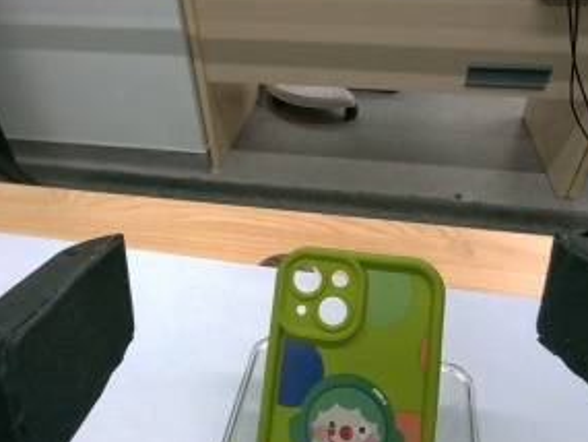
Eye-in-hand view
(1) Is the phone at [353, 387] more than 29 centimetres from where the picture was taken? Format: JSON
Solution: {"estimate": false}
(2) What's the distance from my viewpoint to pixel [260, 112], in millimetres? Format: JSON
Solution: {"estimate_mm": 1982}
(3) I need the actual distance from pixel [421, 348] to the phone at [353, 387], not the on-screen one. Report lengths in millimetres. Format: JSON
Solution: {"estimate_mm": 34}
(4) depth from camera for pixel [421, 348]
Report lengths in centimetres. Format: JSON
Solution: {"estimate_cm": 19.4}
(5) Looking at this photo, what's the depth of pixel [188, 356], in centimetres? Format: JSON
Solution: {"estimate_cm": 29.4}
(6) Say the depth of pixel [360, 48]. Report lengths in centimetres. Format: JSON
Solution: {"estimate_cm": 126.6}
